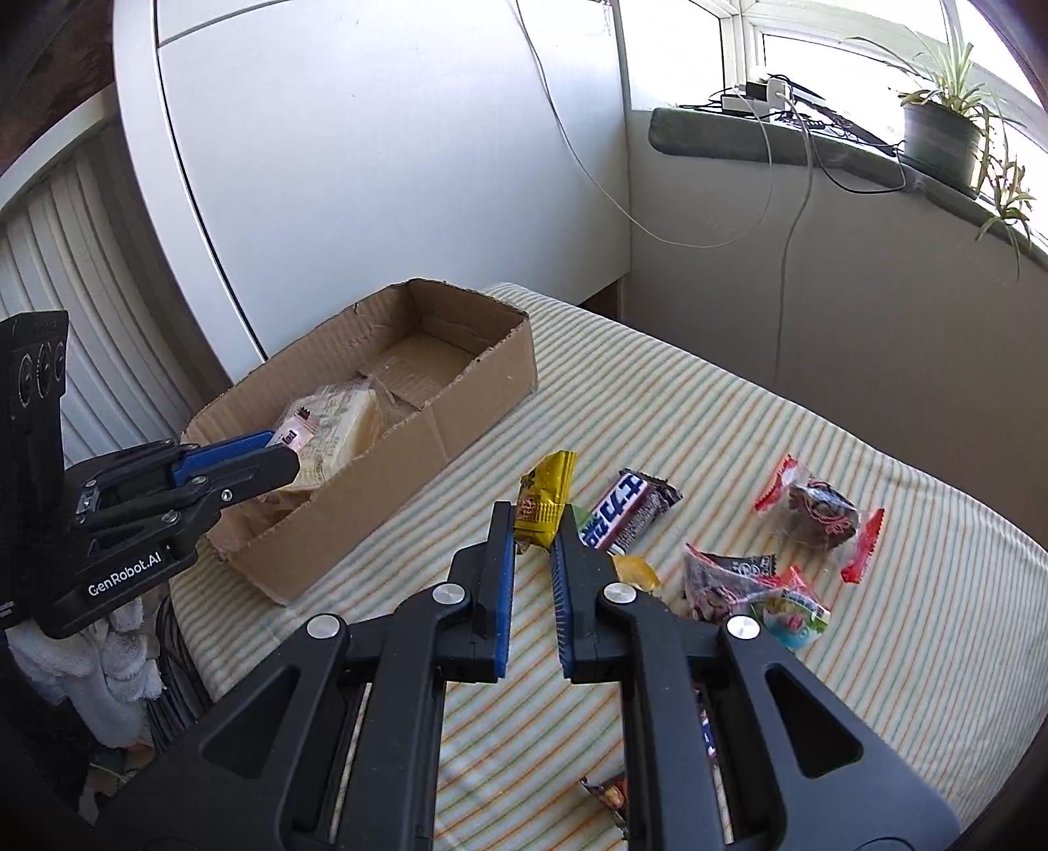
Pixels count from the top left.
Which direction, right or left, should a viewer glance to move from the yellow snack packet at <544, 497> over to the round blue-green sweet in this picture?
A) right B) left
-> A
If you cut the photo vertically between the round blue-green sweet and the yellow snack packet at <544, 497>, would the yellow snack packet at <544, 497> be on the left-hand piece?
A) no B) yes
-> B
